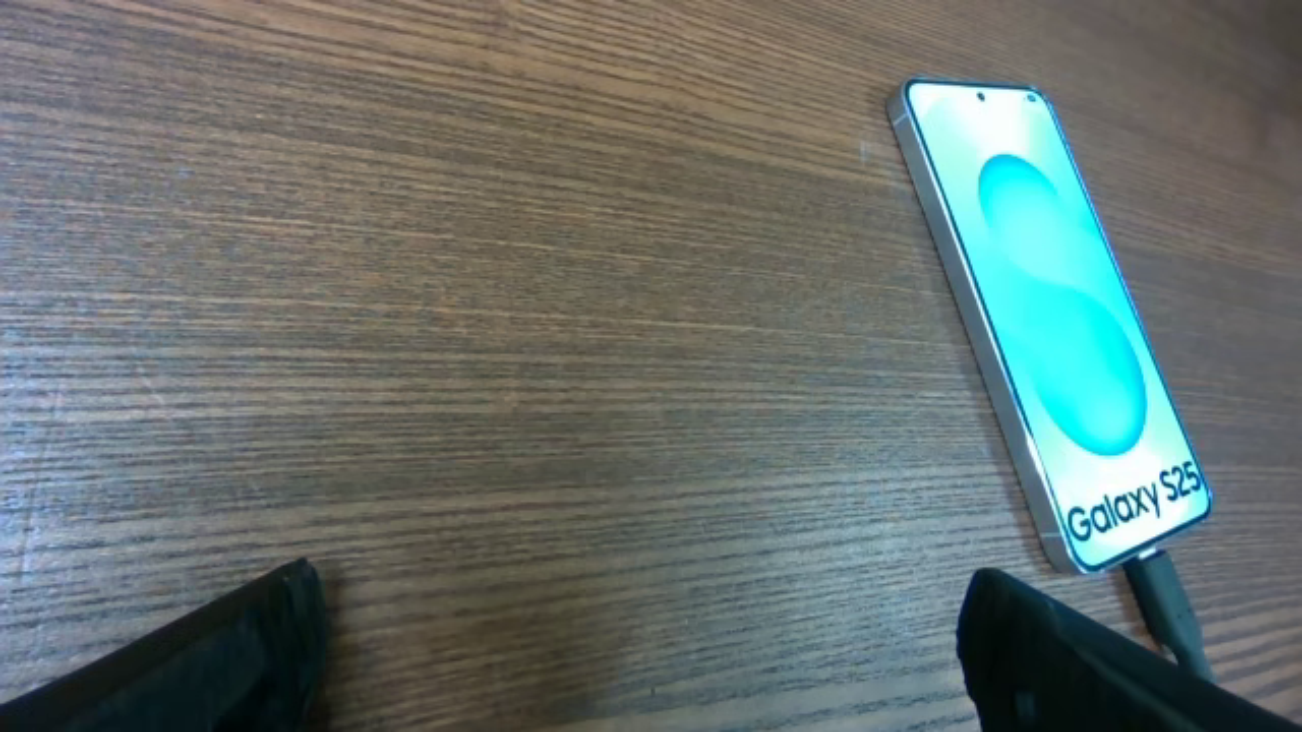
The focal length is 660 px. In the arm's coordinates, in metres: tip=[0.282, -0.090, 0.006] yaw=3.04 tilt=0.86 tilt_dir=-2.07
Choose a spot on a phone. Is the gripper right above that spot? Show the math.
Phone: pixel (1109, 470)
Spot straight below the gripper: (584, 596)
Gap right in the picture ≈ 0.148 m
Gap up in the picture ≈ 0.032 m
Picture right, in the arm's axes = (cos(yaw), sin(yaw)) = (cos(3.04), sin(3.04)) = (-0.995, 0.101)
Picture up, in the arm's axes = (-sin(yaw), cos(yaw)) = (-0.101, -0.995)
Move = gap right × picture right + gap up × picture up = 0.148 × (-0.995, 0.101) + 0.032 × (-0.101, -0.995) = (-0.150, -0.017) m
Target = tip + move = (0.282, -0.090) + (-0.150, -0.017) = (0.132, -0.107) m
Length of the move = √((-0.150)² + (-0.017)²) = 0.151 m
Lined up (within 0.02 m)? 0.151 ≥ 0.02, so no
